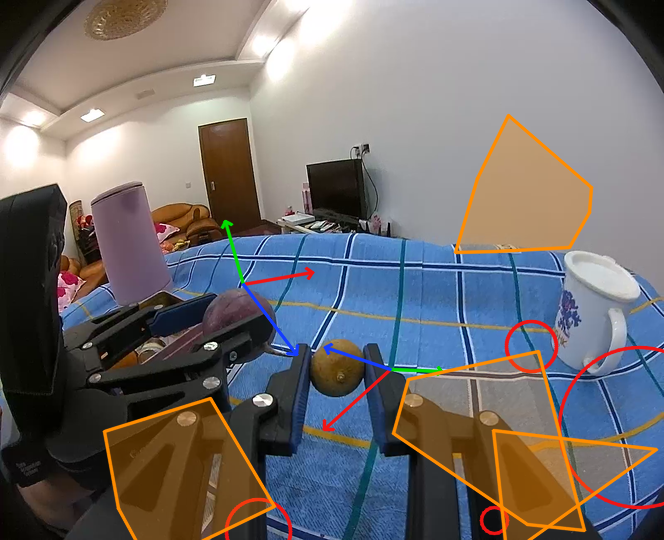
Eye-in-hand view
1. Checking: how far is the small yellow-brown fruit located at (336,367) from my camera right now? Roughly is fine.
11 cm
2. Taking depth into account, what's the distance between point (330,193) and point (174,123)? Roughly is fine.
348 cm
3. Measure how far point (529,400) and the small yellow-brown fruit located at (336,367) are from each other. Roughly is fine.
17 cm
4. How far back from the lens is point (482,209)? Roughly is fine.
110 cm
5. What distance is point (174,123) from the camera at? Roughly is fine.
301 cm
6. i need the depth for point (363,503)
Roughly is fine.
11 cm
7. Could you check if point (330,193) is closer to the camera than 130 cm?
Nope
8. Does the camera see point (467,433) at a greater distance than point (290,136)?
Nope
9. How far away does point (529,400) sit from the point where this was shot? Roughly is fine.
15 cm
